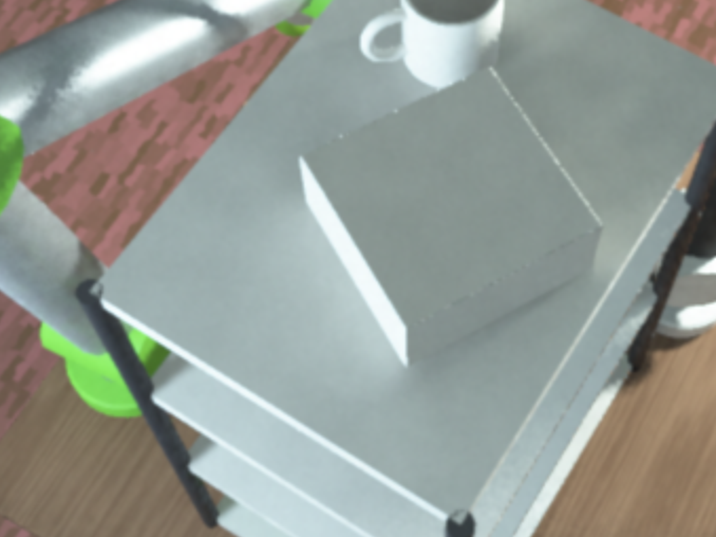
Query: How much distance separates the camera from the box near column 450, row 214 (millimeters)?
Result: roughly 920 millimetres
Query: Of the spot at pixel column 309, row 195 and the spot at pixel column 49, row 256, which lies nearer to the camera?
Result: the spot at pixel column 309, row 195
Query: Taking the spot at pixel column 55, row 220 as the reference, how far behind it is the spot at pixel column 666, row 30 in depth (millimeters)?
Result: roughly 1515 millimetres
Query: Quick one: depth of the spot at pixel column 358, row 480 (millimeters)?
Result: roughly 1122 millimetres
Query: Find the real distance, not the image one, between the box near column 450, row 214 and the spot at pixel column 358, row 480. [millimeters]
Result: roughly 301 millimetres
